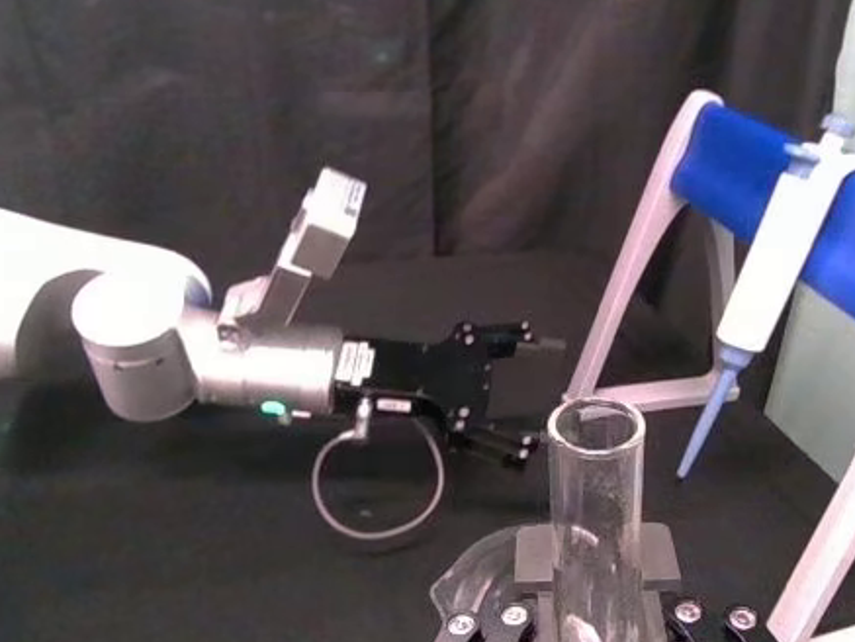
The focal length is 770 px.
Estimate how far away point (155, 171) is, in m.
0.794
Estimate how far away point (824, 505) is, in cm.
59.0
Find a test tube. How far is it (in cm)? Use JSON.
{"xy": [595, 433], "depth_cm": 13.9}
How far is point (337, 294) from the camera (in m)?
0.835
